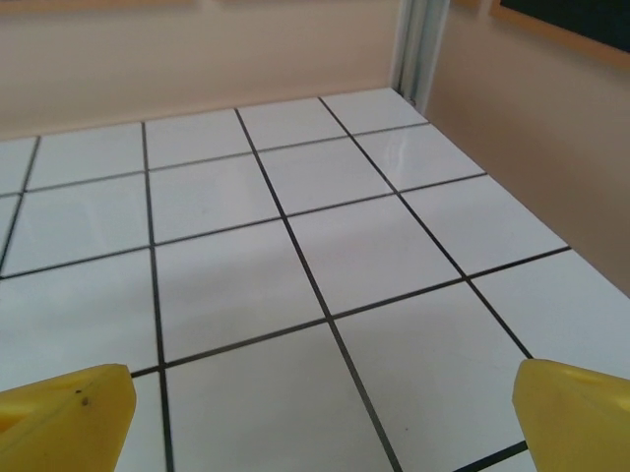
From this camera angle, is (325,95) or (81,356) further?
(325,95)

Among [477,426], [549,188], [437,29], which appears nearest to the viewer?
[477,426]

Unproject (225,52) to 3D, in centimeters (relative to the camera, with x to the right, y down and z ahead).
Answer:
(-9.7, -20.6, 42.4)

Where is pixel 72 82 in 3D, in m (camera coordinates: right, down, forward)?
(-0.247, -0.161, 0.392)

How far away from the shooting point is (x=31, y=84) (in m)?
0.382

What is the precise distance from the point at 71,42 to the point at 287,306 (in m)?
0.345

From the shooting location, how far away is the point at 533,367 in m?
0.086

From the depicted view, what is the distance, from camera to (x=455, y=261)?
27.6cm

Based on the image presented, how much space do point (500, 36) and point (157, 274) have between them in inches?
15.01

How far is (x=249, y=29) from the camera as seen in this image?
419 millimetres

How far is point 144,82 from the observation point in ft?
1.358

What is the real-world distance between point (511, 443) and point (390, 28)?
45.7 cm

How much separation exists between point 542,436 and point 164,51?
0.451m

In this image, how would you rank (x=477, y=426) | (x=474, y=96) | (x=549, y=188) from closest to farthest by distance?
(x=477, y=426)
(x=549, y=188)
(x=474, y=96)

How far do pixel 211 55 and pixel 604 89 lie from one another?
1.204 feet

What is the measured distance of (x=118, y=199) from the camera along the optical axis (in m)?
0.319

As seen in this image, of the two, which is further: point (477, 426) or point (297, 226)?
point (297, 226)

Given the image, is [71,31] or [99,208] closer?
[99,208]

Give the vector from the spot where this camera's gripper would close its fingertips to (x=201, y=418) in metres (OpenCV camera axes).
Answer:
(-0.059, 0.056, 0.102)

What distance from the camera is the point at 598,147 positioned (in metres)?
0.297

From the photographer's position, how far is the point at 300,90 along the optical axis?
1.570ft

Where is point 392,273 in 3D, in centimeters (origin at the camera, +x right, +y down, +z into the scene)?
(5.3, 2.3, 26.6)

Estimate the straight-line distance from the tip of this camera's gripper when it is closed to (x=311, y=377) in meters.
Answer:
0.125

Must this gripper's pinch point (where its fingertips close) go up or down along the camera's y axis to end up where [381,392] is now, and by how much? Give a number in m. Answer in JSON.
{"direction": "down", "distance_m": 0.047}

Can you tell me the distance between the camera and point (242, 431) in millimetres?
191

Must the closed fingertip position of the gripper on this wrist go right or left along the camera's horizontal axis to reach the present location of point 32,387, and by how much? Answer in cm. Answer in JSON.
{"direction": "left", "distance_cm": 5.9}

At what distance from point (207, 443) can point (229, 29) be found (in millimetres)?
397
